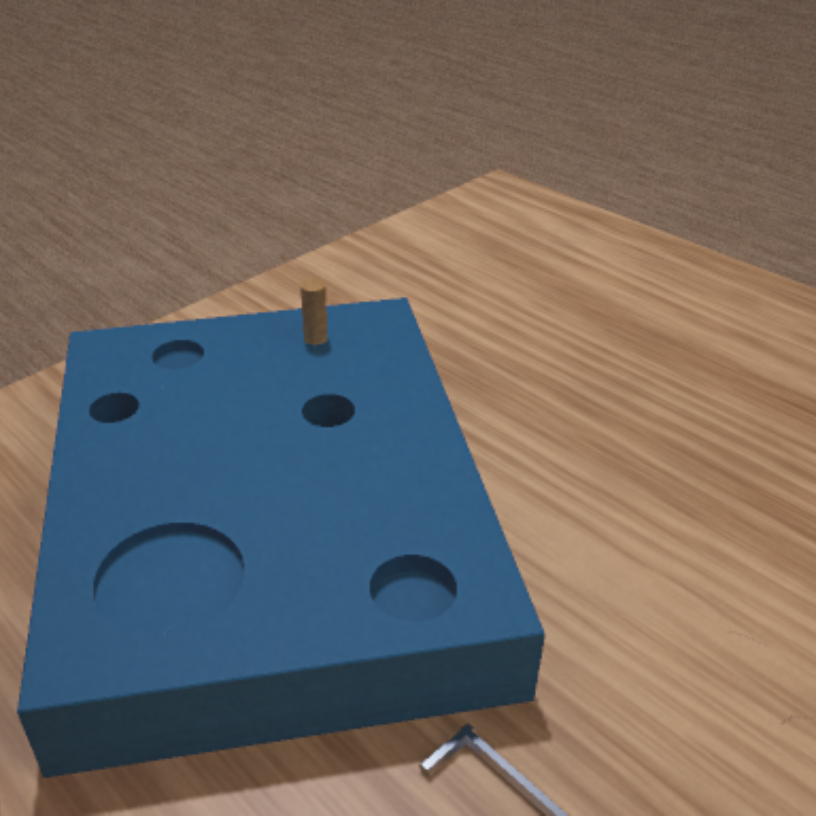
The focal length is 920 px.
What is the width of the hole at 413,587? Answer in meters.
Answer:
0.027
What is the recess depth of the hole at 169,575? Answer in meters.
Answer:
0.005
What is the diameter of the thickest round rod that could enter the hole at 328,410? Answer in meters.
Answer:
0.021
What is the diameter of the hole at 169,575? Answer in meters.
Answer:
0.047
